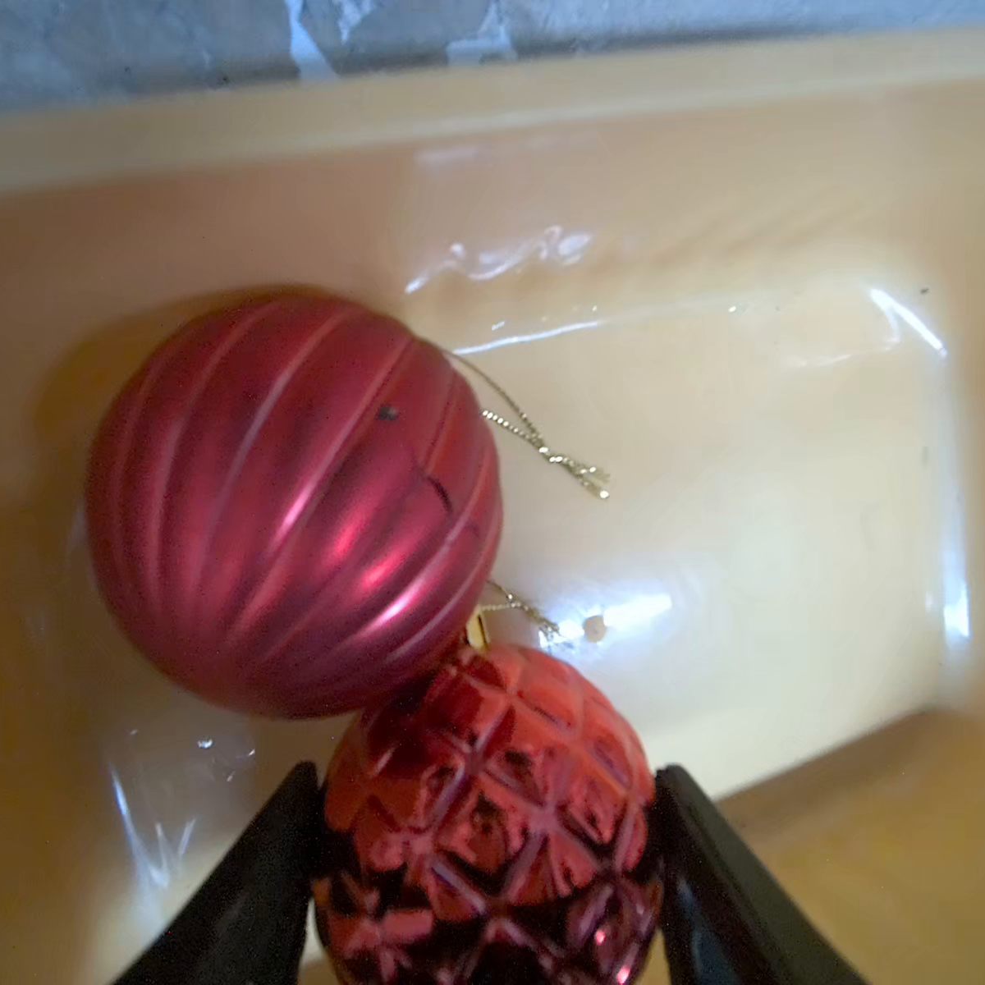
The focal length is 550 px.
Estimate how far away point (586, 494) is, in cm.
12.7
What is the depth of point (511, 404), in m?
0.120
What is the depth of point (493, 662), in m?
0.088
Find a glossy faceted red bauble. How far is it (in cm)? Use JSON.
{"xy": [497, 852], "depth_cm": 7.2}
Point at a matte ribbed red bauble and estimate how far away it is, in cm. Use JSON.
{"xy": [291, 503], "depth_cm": 6.5}
